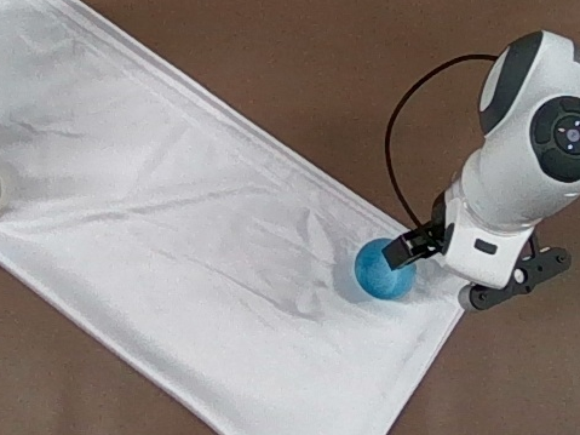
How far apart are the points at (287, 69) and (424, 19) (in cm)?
21.4
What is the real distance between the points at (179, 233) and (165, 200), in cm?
4.8
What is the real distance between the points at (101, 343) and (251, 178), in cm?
28.7
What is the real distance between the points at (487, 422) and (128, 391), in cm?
44.4
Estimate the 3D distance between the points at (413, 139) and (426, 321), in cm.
24.7
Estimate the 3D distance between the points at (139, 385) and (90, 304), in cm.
12.0
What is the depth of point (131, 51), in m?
1.144
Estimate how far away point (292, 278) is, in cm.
103.9
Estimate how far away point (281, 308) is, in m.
1.024
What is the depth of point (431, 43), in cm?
115.0
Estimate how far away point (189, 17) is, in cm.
117.9
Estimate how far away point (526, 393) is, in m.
0.990
